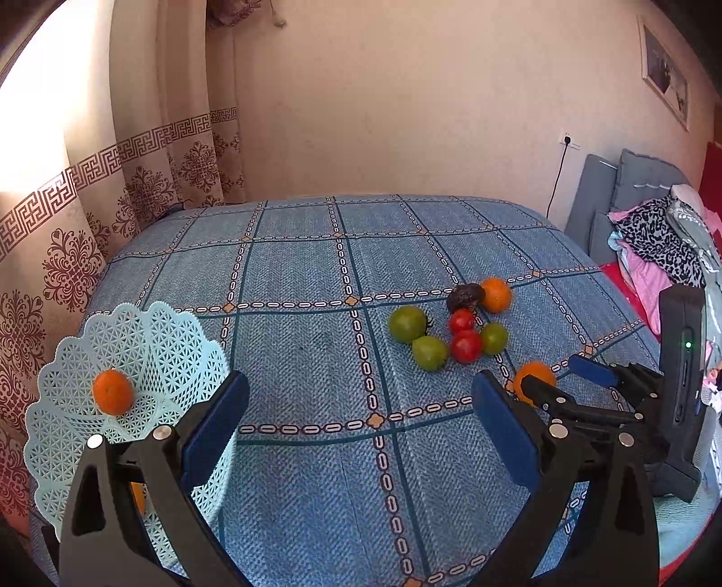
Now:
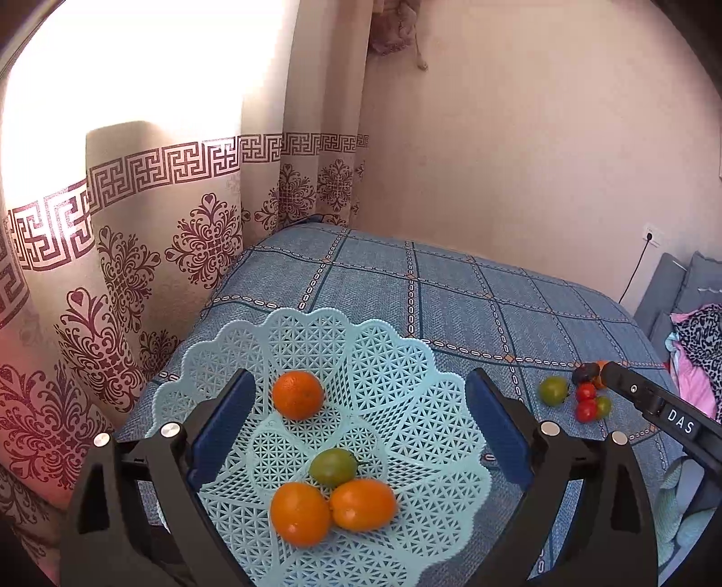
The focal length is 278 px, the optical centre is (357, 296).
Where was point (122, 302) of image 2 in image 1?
[24, 350]
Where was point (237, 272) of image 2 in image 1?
[98, 288]
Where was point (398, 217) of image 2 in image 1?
[285, 177]
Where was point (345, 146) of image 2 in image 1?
[199, 127]
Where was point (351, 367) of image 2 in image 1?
[155, 353]
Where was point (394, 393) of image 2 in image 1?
[189, 371]
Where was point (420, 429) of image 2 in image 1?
hidden
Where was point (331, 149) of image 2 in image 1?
[187, 135]
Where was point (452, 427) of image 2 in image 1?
hidden
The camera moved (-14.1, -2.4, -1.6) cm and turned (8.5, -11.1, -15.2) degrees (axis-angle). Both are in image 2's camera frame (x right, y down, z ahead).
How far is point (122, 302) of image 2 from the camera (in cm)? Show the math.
In image 1: (24, 350)
Lens distortion: too large to triangulate
Depth ~ 24.6 cm
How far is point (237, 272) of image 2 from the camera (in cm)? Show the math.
In image 1: (98, 288)
Lens distortion: too large to triangulate
Depth ~ 35.5 cm
